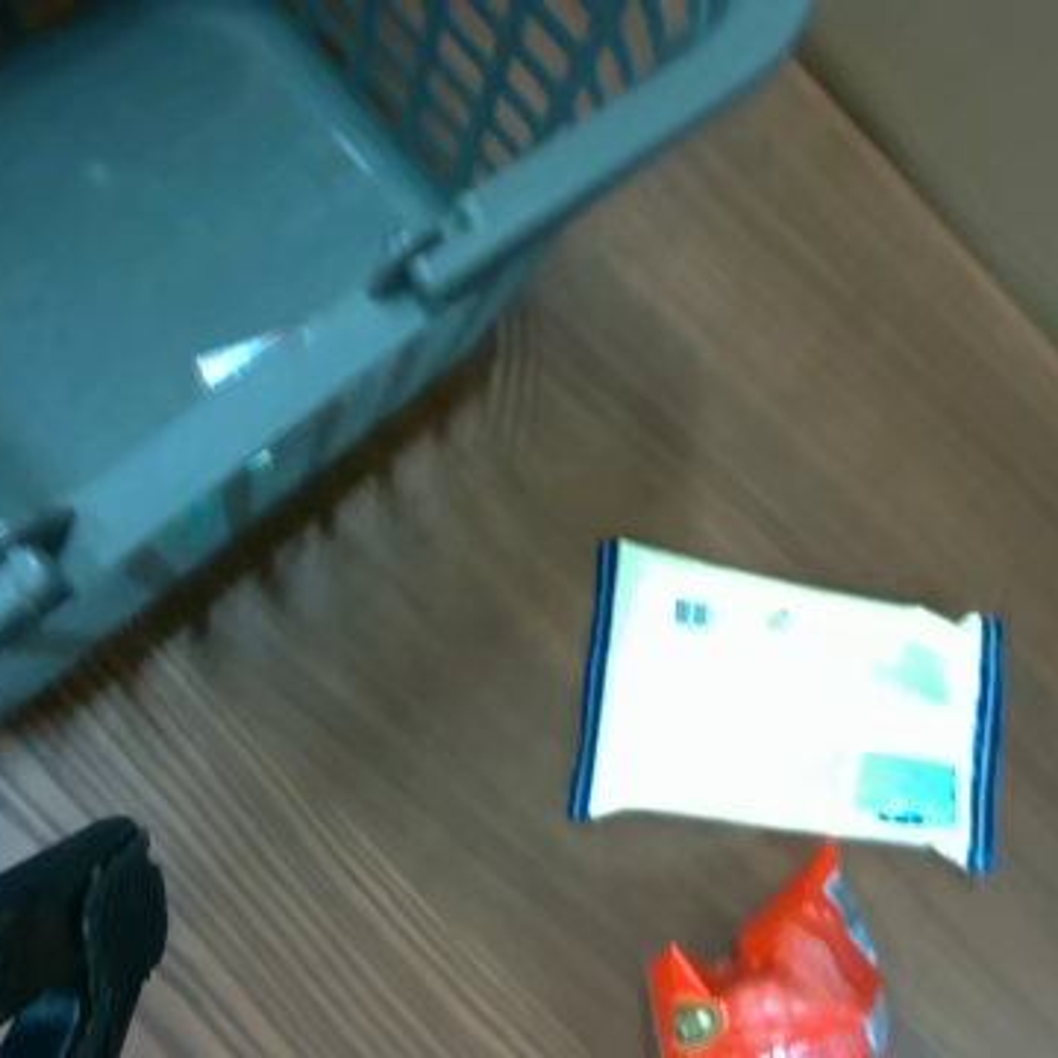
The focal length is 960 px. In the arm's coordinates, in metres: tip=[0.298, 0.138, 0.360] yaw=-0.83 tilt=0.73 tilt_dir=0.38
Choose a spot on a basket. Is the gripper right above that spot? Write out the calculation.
Basket: pixel (119, 236)
Going straight down, the gripper lands at: (396, 772)
Offset right in the picture ~ -0.138 m
Offset up in the picture ~ 0.235 m
Picture right, in the arm's axes = (cos(yaw), sin(yaw)) = (cos(-0.83), sin(-0.83)) = (0.675, -0.738)
Picture up, in the arm's axes = (-sin(yaw), cos(yaw)) = (0.738, 0.675)
Move = offset right * picture right + offset up * picture up = -0.138 * (0.675, -0.738) + 0.235 * (0.738, 0.675) = (0.080, 0.260) m
New position = tip + move = (0.298, 0.138) + (0.080, 0.260) = (0.378, 0.398) m
Distance to move = sqrt(0.080**2 + 0.260**2) = 0.272 m
Lined up (within 0.02 m)? 0.272 >= 0.02, so no
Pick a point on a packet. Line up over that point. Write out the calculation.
Packet: pixel (792, 703)
Going straight down, the gripper lands at: (396, 772)
Offset right in the picture ~ 0.193 m
Offset up in the picture ~ 0.033 m
Picture right, in the arm's axes = (cos(yaw), sin(yaw)) = (cos(-0.83), sin(-0.83)) = (0.675, -0.738)
Picture up, in the arm's axes = (-sin(yaw), cos(yaw)) = (0.738, 0.675)
Move = offset right * picture right + offset up * picture up = 0.193 * (0.675, -0.738) + 0.033 * (0.738, 0.675) = (0.155, -0.120) m
New position = tip + move = (0.298, 0.138) + (0.155, -0.120) = (0.453, 0.018) m
Distance to move = sqrt(0.155**2 + (-0.120)**2) = 0.196 m
Lined up already (within 0.02 m)? 0.196 >= 0.02, so no
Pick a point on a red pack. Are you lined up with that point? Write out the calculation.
Red pack: pixel (777, 1000)
Going straight down, the gripper lands at: (396, 772)
Offset right in the picture ~ 0.167 m
Offset up in the picture ~ -0.099 m
Picture right, in the arm's axes = (cos(yaw), sin(yaw)) = (cos(-0.83), sin(-0.83)) = (0.675, -0.738)
Picture up, in the arm's axes = (-sin(yaw), cos(yaw)) = (0.738, 0.675)
Move = offset right * picture right + offset up * picture up = 0.167 * (0.675, -0.738) + (-0.099) * (0.738, 0.675) = (0.040, -0.190) m
New position = tip + move = (0.298, 0.138) + (0.040, -0.190) = (0.338, -0.052) m
Distance to move = sqrt(0.040**2 + (-0.190)**2) = 0.194 m
Lined up (within 0.02 m)? 0.194 >= 0.02, so no
